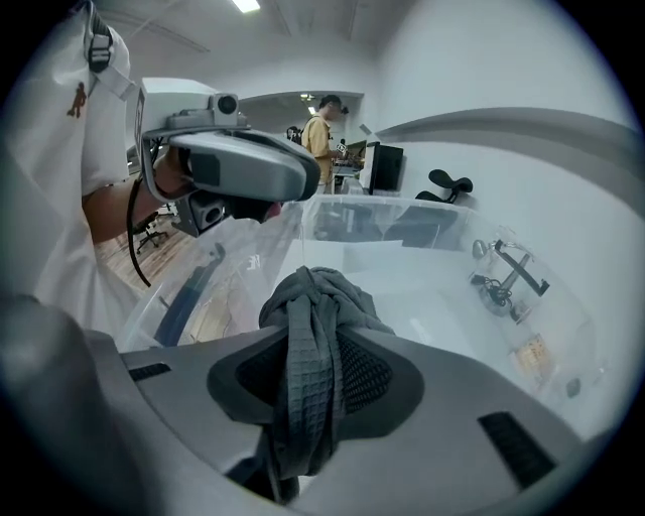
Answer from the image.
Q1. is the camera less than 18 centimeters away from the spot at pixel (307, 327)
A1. Yes.

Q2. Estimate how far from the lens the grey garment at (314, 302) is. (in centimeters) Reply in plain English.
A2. The grey garment at (314, 302) has a depth from the camera of 10.4 centimeters.

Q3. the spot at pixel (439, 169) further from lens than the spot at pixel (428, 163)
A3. No.

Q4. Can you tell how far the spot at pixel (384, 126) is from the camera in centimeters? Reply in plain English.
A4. In camera coordinates, the spot at pixel (384, 126) has a depth of 150.1 centimeters.

